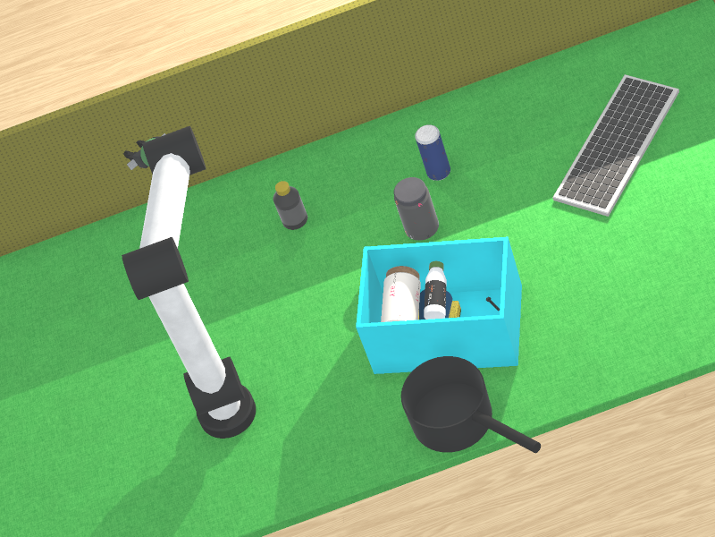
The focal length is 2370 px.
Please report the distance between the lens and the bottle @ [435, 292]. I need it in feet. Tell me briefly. Maybe 15.7 feet.
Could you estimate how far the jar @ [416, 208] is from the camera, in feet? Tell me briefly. Around 16.3 feet.
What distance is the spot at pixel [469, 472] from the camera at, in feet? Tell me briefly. It's 18.1 feet away.
